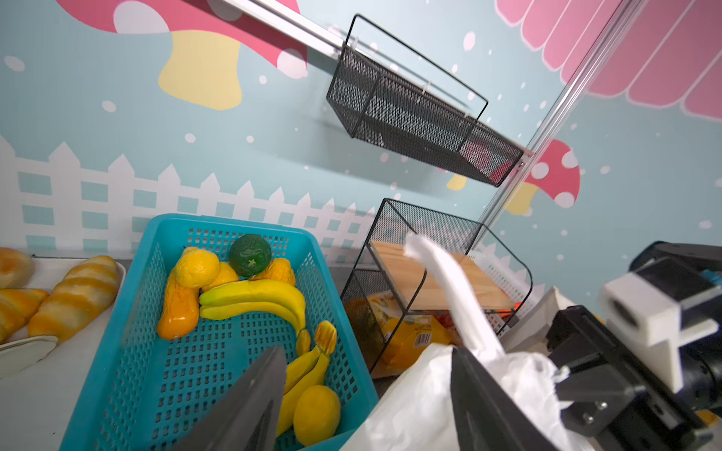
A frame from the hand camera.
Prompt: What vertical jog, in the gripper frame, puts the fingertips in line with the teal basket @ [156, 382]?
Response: It's 22 cm down.

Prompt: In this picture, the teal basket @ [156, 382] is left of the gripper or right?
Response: Left!

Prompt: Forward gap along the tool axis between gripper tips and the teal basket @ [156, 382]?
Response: Still 13 cm.

